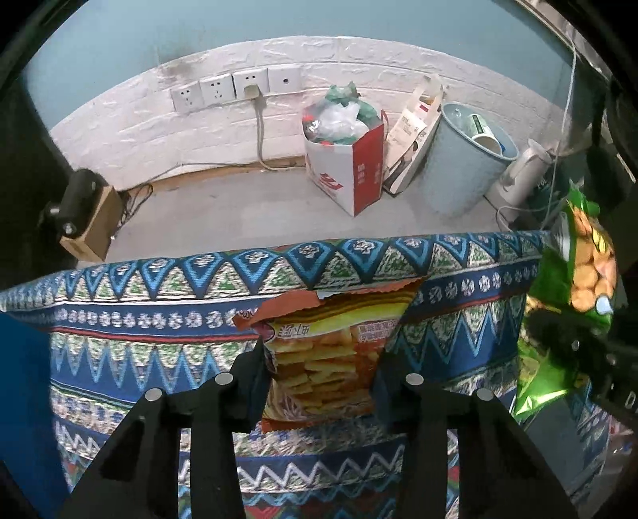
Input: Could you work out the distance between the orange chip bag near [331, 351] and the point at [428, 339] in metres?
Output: Around 0.094 m.
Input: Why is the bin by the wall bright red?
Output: It isn't red; the bin is a pale blue-grey.
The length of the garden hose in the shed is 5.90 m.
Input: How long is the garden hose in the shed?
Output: 5.90 m
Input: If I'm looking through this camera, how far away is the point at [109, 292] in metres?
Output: Looks like 0.137 m.
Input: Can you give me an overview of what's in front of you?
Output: A surface covered with a blue patterned cloth is in front of me, with a snack bag between my gripper's jaws and a green snack bag off to the right. Beyond it, a bin and some boxes stand on the floor by a wall that is white brick below and blue above. A row of sockets and plates runs along the wall, with a cable plugged in.
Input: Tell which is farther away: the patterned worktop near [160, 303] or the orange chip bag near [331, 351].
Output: That would be the patterned worktop.
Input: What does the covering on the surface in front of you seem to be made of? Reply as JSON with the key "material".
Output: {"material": "fabric"}
